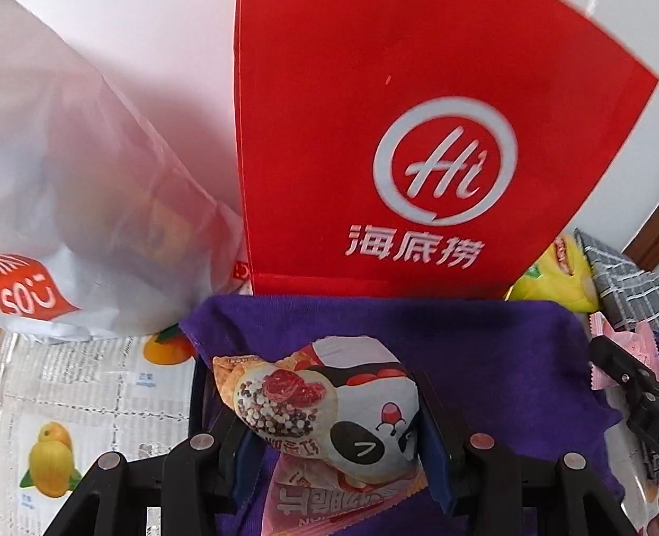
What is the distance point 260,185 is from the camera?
0.560 feet

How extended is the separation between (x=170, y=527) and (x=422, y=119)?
175 millimetres

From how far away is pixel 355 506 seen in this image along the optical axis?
3.75 inches

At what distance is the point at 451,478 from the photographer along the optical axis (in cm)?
6.2

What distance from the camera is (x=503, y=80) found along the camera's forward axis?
120mm

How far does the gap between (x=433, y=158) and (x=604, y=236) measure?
46.3cm

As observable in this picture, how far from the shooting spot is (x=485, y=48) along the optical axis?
109 millimetres

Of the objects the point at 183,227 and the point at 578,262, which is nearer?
the point at 183,227

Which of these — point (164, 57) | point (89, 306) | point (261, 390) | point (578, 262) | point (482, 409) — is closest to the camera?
point (261, 390)

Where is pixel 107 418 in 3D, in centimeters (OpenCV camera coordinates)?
(-17.2, 10.9, 18.6)

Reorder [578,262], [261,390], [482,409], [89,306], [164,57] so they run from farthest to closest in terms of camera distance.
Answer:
[578,262] > [482,409] > [164,57] > [89,306] > [261,390]

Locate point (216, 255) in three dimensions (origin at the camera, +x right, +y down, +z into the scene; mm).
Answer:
(-89, -11, 247)

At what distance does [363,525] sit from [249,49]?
272mm

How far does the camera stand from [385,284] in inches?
9.53

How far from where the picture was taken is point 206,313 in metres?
0.22

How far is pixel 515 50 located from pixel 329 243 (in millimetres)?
159

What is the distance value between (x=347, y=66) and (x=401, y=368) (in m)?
0.12

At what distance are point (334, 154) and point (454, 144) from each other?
6.3 cm

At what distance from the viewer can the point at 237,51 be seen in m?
0.11

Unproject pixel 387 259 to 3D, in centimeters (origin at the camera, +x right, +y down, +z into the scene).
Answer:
(4.0, -0.6, 22.2)

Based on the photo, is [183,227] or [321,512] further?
[183,227]

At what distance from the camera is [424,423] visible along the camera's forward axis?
0.09 meters
